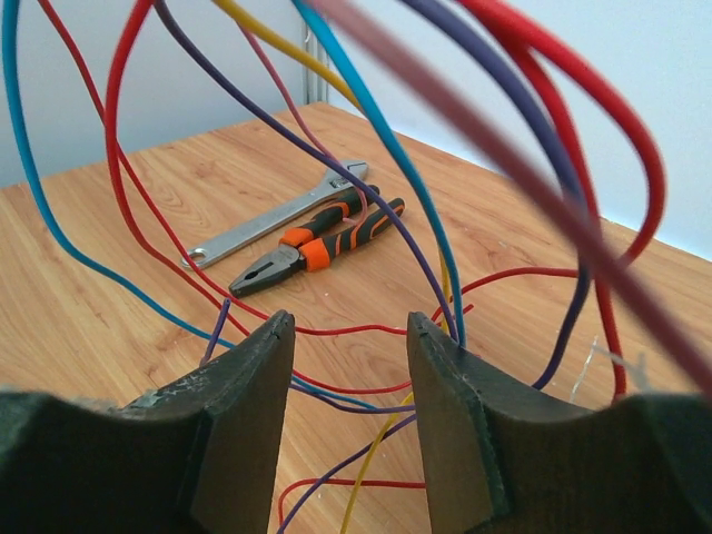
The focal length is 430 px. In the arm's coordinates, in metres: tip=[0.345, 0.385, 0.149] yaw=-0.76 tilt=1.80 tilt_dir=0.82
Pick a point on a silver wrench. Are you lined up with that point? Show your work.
Silver wrench: at (218, 247)
Going straight down, the gripper lands at: (330, 502)
Error right in the image ≈ -0.110 m
Error up in the image ≈ 0.211 m
Image right, in the arm's axes = (cos(yaw), sin(yaw)) = (cos(-0.76), sin(-0.76)) = (0.725, -0.689)
Image up, in the arm's axes = (-sin(yaw), cos(yaw)) = (0.689, 0.725)
Move = error right × image right + error up × image up = -0.110 × (0.725, -0.689) + 0.211 × (0.689, 0.725) = (0.066, 0.229) m
New position = tip + move = (0.345, 0.385) + (0.066, 0.229) = (0.411, 0.614) m
Distance to move = √(0.066² + 0.229²) = 0.238 m
Lined up (within 0.02 m)? 0.238 ≥ 0.02, so no
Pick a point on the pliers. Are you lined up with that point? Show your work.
Pliers: at (303, 249)
Going straight down, the gripper lands at: (330, 502)
Error right in the image ≈ -0.032 m
Error up in the image ≈ 0.196 m
Image right, in the arm's axes = (cos(yaw), sin(yaw)) = (cos(-0.76), sin(-0.76)) = (0.725, -0.689)
Image up, in the arm's axes = (-sin(yaw), cos(yaw)) = (0.689, 0.725)
Move = error right × image right + error up × image up = -0.032 × (0.725, -0.689) + 0.196 × (0.689, 0.725) = (0.112, 0.164) m
New position = tip + move = (0.345, 0.385) + (0.112, 0.164) = (0.457, 0.549) m
Distance to move = √(0.112² + 0.164²) = 0.199 m
Lined up (within 0.02 m)? 0.199 ≥ 0.02, so no
